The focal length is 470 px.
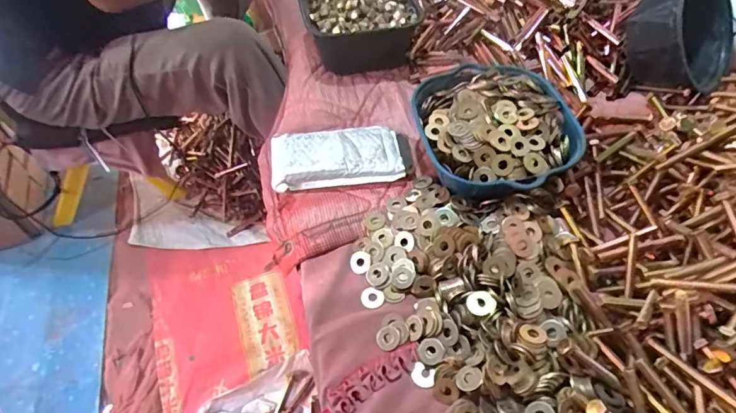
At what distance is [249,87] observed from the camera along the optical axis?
83.6cm

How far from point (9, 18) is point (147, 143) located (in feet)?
1.190

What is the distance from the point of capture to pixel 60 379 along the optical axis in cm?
90.1

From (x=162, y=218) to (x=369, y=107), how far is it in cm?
68.2

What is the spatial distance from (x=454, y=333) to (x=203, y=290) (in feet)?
2.338

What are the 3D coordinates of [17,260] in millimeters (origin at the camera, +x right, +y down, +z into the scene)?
(-787, 121, 1048)

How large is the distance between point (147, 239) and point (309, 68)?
63.1 cm

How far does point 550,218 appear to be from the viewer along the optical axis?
544 mm

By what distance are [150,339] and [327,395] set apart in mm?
660

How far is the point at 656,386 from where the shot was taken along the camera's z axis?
0.381 metres

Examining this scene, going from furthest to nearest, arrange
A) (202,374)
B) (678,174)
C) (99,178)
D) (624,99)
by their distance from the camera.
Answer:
1. (99,178)
2. (202,374)
3. (624,99)
4. (678,174)

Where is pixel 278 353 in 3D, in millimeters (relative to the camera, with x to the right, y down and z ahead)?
(-181, 296, 939)

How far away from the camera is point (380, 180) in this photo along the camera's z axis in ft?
1.905

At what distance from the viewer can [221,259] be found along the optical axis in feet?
3.471

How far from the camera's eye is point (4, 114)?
34.55 inches

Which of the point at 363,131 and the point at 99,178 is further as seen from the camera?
the point at 99,178

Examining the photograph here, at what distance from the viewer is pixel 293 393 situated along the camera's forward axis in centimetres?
88.7

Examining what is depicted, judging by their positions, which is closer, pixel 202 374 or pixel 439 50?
pixel 439 50

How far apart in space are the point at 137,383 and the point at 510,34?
92.6 cm

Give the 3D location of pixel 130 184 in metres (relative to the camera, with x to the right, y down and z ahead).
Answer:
(-0.601, -0.055, 1.183)

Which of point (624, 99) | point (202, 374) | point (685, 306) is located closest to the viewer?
point (685, 306)

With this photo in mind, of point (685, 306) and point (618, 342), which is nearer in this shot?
point (685, 306)

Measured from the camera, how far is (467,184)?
524 millimetres
